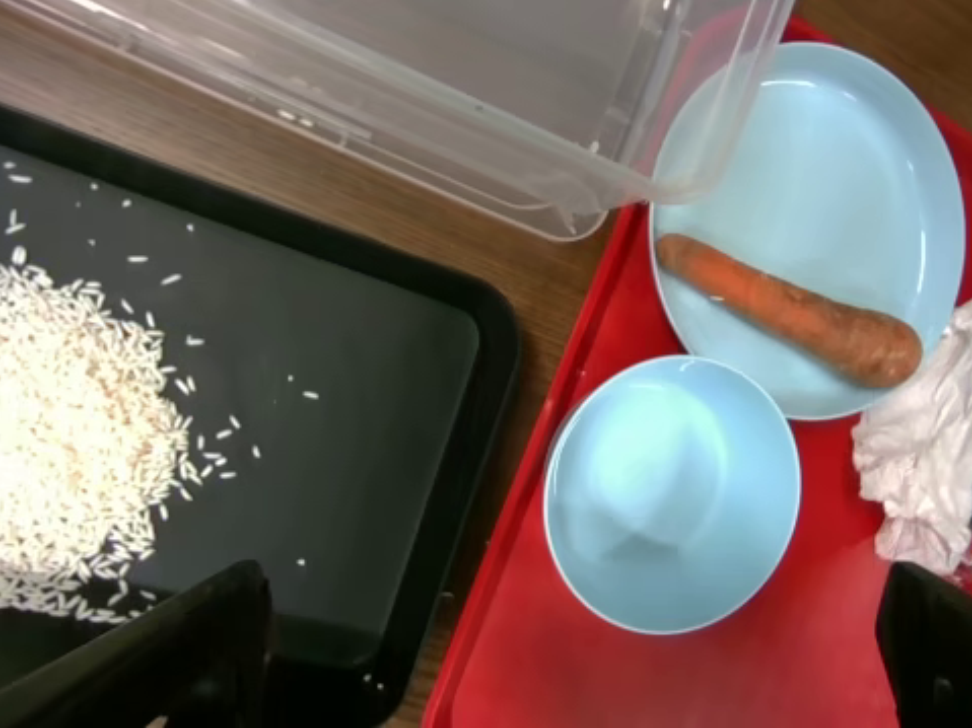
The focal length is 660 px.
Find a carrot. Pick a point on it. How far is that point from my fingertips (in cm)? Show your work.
Where the fingertips would meet: pixel (575, 597), depth ≈ 9.5 cm
Carrot: pixel (857, 339), depth ≈ 31.5 cm
Ahead = object depth − fingertip depth = 31.5 − 9.5 = 22.0 cm
Right of the fingertips ≈ 13.3 cm
Down from the fingertips ≈ -4.6 cm
Straight-line distance = √(ahead² + right² + down²) = √(22.0² + 13.3² + (-4.6)²) = 26.1 cm
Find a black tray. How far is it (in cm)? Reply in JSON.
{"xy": [311, 305], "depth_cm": 27.4}
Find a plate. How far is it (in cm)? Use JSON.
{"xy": [830, 209], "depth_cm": 34.5}
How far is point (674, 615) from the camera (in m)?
0.290
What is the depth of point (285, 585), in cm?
27.5
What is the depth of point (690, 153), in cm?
21.9
